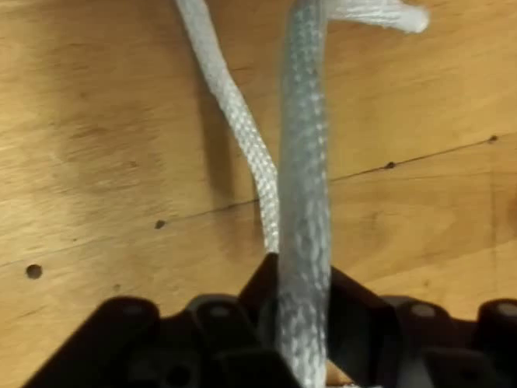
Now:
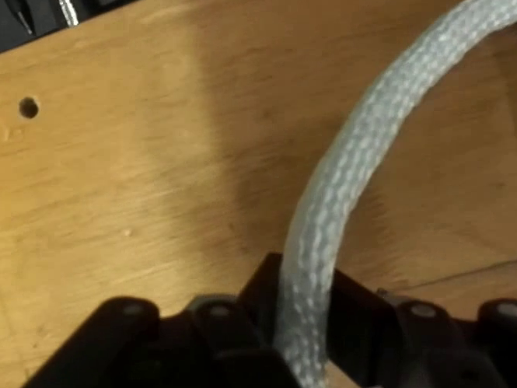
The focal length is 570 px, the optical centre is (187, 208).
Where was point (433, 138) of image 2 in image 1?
[198, 120]
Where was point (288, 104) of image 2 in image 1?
[99, 88]
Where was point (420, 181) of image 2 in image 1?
[188, 149]
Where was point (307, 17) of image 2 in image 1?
[115, 24]
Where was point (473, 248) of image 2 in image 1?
[219, 194]
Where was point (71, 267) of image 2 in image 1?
out of view
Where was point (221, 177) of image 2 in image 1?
[46, 139]
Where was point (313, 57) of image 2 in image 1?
[119, 55]
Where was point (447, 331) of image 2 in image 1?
on the gripper
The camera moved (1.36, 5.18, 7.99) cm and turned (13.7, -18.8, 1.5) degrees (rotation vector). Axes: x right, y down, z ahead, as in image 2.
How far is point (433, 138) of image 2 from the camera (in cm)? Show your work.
Match in image 1: (198, 120)
Lens distortion: small
Corrected for the turn = (198, 120) rotated by (-13.7, 18.8, -1.5) degrees = (393, 254)
Parallax in y = 254 - 138 = 116 px
Pixels from centre = 254 - 208 = 46 px
Depth = (focal length × move down - pixels from centre × move ahead) / parallax = (570 × 5.18 - 46 × 7.99) / 116 = (2952.6 - 367.54) / 116 = 2585.06 / 116 = 22.3 cm
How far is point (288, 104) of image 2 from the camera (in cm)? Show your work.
Match in image 1: (99, 88)
Lens distortion: small
Corrected for the turn = (99, 88) rotated by (-13.7, 18.8, -1.5) degrees = (287, 227)
Parallax in y = 227 - 104 = 123 px
Pixels from centre = 227 - 208 = 19 px
Depth = (focal length × move down - pixels from centre × move ahead) / parallax = (570 × 5.18 - 19 × 7.99) / 123 = (2952.6 - 151.81) / 123 = 2800.79 / 123 = 22.8 cm
